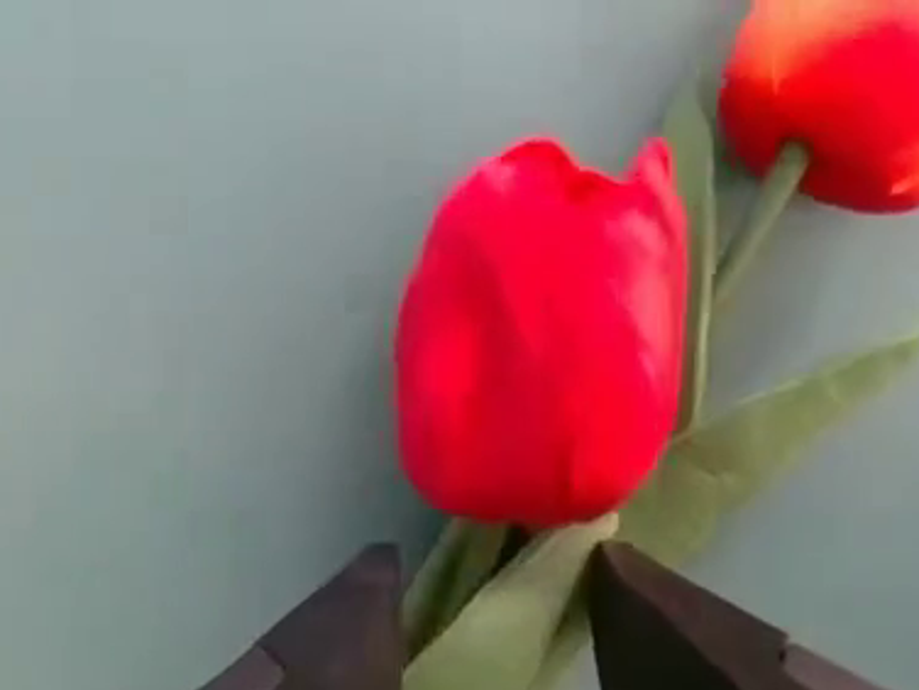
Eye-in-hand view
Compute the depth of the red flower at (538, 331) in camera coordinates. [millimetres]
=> around 84 millimetres
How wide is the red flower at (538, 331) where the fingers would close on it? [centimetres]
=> around 3.2 centimetres
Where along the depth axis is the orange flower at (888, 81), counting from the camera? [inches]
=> around 3.6 inches
